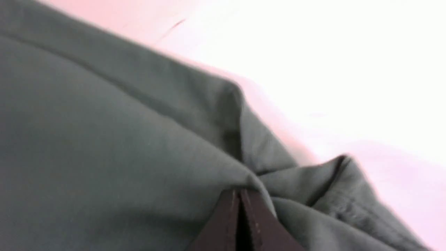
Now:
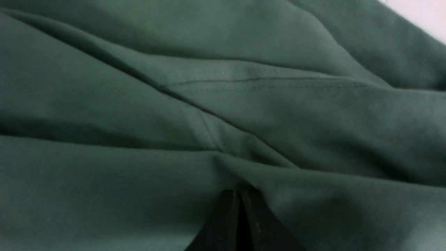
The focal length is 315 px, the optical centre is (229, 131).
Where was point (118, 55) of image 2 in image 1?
out of view
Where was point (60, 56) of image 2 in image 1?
out of view
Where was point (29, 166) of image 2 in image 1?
out of view
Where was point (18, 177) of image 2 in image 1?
out of view
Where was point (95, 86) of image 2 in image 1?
out of view
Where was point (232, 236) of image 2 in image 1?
on the gripper
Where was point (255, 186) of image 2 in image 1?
moved
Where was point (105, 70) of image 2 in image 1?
out of view
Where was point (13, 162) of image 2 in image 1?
out of view
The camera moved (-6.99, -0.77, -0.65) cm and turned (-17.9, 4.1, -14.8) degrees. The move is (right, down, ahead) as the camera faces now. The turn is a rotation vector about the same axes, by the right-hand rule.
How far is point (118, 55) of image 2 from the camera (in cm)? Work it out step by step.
In image 1: out of view, so can't triangulate
Depth ~ 13.2 cm
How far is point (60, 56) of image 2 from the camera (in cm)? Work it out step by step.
In image 1: out of view, so can't triangulate
Depth ~ 12.7 cm
